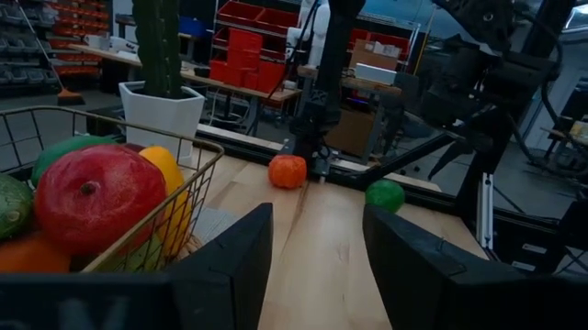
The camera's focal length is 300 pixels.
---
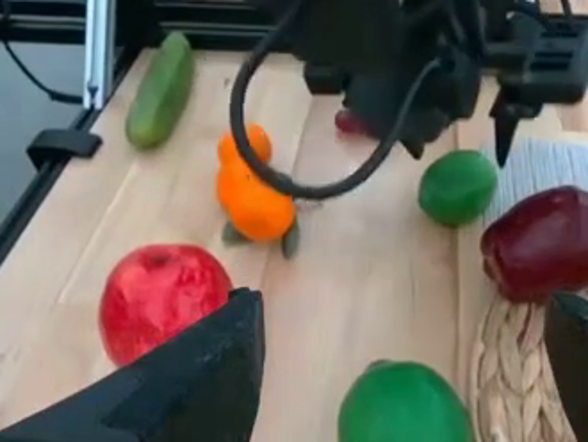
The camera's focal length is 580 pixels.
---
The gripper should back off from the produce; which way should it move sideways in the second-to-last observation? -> right
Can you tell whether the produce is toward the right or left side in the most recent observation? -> right
